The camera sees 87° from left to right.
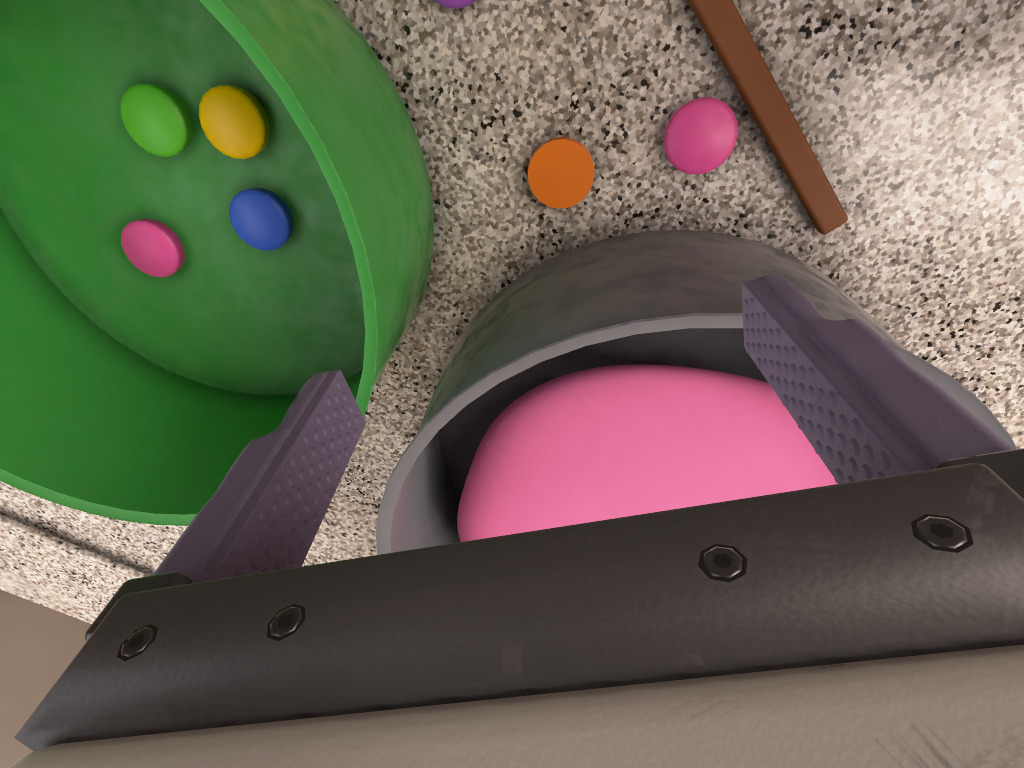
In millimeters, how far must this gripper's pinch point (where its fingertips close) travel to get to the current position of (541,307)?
330

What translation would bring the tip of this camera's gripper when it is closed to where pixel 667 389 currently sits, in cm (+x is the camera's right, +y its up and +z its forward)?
(13.9, -1.2, 35.6)

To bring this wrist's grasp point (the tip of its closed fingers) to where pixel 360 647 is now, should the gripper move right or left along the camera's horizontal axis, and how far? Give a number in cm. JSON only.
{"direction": "left", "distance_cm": 2.3}

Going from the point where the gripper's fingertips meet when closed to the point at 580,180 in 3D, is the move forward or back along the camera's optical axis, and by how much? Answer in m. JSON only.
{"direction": "forward", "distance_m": 0.372}

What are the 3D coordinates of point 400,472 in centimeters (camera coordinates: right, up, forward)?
(-9.7, -7.7, 47.1)

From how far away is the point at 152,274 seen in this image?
620mm

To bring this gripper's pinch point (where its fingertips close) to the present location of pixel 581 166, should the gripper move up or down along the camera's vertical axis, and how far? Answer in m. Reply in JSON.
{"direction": "up", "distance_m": 0.200}

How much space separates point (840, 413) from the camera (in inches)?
3.72

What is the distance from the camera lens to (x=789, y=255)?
0.544m

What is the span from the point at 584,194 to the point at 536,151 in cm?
6.1

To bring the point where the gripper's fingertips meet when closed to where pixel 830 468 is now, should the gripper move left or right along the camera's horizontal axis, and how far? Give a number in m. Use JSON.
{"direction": "right", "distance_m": 0.054}

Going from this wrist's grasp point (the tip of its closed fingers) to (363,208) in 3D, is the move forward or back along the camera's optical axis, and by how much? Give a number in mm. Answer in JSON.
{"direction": "forward", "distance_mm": 231}

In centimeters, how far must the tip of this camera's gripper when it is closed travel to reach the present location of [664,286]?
30.8

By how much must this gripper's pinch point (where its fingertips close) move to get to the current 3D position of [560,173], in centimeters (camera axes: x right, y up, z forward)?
(4.0, 19.6, 37.1)

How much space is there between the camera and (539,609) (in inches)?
2.26

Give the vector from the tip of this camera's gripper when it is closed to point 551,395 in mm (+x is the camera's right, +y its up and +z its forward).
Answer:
(32, -19, 381)

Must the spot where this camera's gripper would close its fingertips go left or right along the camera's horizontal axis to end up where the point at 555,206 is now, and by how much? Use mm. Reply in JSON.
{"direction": "right", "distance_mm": 36}

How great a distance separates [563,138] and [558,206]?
62mm

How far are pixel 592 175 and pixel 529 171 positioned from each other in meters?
0.061

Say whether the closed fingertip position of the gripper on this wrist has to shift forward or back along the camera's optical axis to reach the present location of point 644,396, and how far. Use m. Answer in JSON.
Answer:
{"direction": "forward", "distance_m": 0.358}
